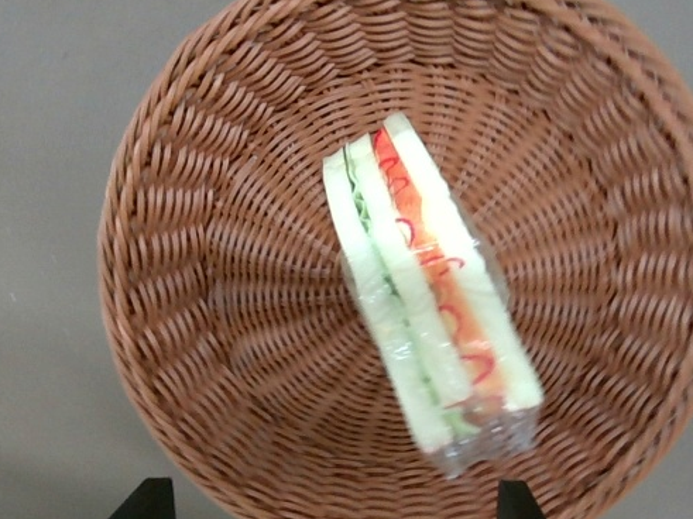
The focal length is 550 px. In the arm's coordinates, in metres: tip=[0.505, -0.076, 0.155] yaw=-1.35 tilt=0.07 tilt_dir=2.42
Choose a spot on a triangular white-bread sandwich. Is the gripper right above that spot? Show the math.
Triangular white-bread sandwich: pixel (426, 325)
Where the gripper would land: (371, 357)
Gap right in the picture ≈ 0.027 m
Gap up in the picture ≈ 0.040 m
Picture right, in the arm's axes = (cos(yaw), sin(yaw)) = (cos(-1.35), sin(-1.35)) = (0.219, -0.976)
Picture up, in the arm's axes = (-sin(yaw), cos(yaw)) = (0.976, 0.219)
Move = gap right × picture right + gap up × picture up = 0.027 × (0.219, -0.976) + 0.040 × (0.976, 0.219) = (0.045, -0.018) m
New position = tip + move = (0.505, -0.076) + (0.045, -0.018) = (0.550, -0.094) m
Length of the move = √(0.045² + (-0.018)²) = 0.048 m
Lined up (within 0.02 m)? 0.048 ≥ 0.02, so no
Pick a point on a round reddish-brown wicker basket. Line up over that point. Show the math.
Round reddish-brown wicker basket: pixel (209, 322)
Where the gripper would land: (371, 357)
Gap right in the picture ≈ -0.090 m
Gap up in the picture ≈ 0.018 m
Picture right, in the arm's axes = (cos(yaw), sin(yaw)) = (cos(-1.35), sin(-1.35)) = (0.219, -0.976)
Picture up, in the arm's axes = (-sin(yaw), cos(yaw)) = (0.976, 0.219)
Move = gap right × picture right + gap up × picture up = -0.090 × (0.219, -0.976) + 0.018 × (0.976, 0.219) = (-0.002, 0.092) m
New position = tip + move = (0.505, -0.076) + (-0.002, 0.092) = (0.503, 0.016) m
Length of the move = √((-0.002)² + 0.092²) = 0.092 m
Already lined up (within 0.02 m)? 0.092 ≥ 0.02, so no
